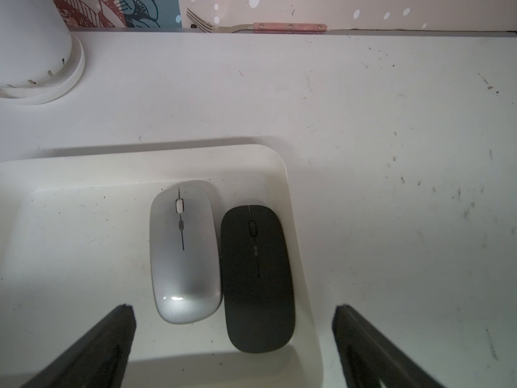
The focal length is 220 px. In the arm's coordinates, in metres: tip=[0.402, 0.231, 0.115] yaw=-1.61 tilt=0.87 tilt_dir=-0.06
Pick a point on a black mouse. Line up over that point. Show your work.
Black mouse: at (256, 279)
Spot straight below the gripper: (229, 306)
Offset right in the picture: about 0.022 m
Offset up in the picture: about 0.019 m
Picture right, in the arm's axes = (cos(yaw), sin(yaw)) = (cos(-1.61), sin(-1.61)) = (-0.039, -0.999)
Picture up, in the arm's axes = (-sin(yaw), cos(yaw)) = (0.999, -0.039)
Move = offset right * picture right + offset up * picture up = 0.022 * (-0.039, -0.999) + 0.019 * (0.999, -0.039) = (0.018, -0.023) m
New position = tip + move = (0.402, 0.231) + (0.018, -0.023) = (0.420, 0.208) m
Distance to move = sqrt(0.018^2 + (-0.023)^2) = 0.029 m
Lined up before moving (within 0.02 m)? 0.029 >= 0.02, so no
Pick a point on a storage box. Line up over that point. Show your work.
Storage box: at (129, 158)
Spot straight below the gripper: (229, 306)
Offset right in the picture: about -0.095 m
Offset up in the picture: about 0.115 m
Picture right, in the arm's axes = (cos(yaw), sin(yaw)) = (cos(-1.61), sin(-1.61)) = (-0.039, -0.999)
Picture up, in the arm's axes = (-sin(yaw), cos(yaw)) = (0.999, -0.039)
Move = offset right * picture right + offset up * picture up = -0.095 * (-0.039, -0.999) + 0.115 * (0.999, -0.039) = (0.119, 0.090) m
New position = tip + move = (0.402, 0.231) + (0.119, 0.090) = (0.521, 0.321) m
Distance to move = sqrt(0.119^2 + 0.090^2) = 0.149 m
Lined up before moving (within 0.02 m)? 0.149 >= 0.02, so no
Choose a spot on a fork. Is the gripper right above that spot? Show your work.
Fork: at (256, 27)
Spot straight below the gripper: (229, 306)
Offset right in the picture: about 0.038 m
Offset up in the picture: about 0.372 m
Picture right, in the arm's axes = (cos(yaw), sin(yaw)) = (cos(-1.61), sin(-1.61)) = (-0.039, -0.999)
Picture up, in the arm's axes = (-sin(yaw), cos(yaw)) = (0.999, -0.039)
Move = offset right * picture right + offset up * picture up = 0.038 * (-0.039, -0.999) + 0.372 * (0.999, -0.039) = (0.370, -0.052) m
New position = tip + move = (0.402, 0.231) + (0.370, -0.052) = (0.772, 0.179) m
Distance to move = sqrt(0.370^2 + (-0.052)^2) = 0.374 m
Lined up (within 0.02 m)? 0.374 >= 0.02, so no
